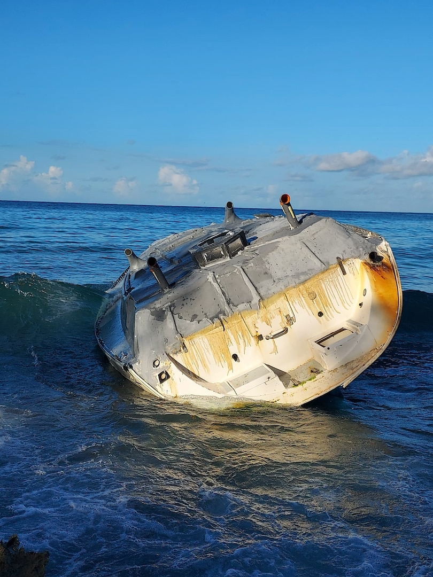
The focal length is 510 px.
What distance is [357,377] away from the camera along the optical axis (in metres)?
9.46

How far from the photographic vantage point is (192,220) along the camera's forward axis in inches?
2495

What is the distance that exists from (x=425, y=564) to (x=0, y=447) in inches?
184

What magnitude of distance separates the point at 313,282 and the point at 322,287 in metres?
0.15

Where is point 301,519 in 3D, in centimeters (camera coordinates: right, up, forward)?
(83, -223, 498)

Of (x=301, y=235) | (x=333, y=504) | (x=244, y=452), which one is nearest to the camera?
(x=333, y=504)

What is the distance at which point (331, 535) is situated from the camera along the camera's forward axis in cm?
472

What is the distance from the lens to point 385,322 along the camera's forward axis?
7367 millimetres

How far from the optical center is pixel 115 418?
23.8ft

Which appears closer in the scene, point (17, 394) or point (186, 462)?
point (186, 462)

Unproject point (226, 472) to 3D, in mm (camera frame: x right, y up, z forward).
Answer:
(112, -2080, 5812)

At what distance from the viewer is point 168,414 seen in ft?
23.5

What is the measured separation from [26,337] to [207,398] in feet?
19.2

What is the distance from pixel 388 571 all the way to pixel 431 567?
382mm

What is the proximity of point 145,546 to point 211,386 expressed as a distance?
2.72 meters

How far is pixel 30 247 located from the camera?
24766 mm

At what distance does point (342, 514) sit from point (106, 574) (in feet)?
7.55

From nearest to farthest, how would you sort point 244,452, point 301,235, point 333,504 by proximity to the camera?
point 333,504, point 244,452, point 301,235

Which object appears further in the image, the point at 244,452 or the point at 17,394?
the point at 17,394

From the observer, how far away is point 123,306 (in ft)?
30.5

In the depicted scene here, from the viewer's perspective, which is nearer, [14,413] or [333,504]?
[333,504]

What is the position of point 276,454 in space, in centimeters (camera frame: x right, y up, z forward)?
(73, -201, 623)

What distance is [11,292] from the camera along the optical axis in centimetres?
1373
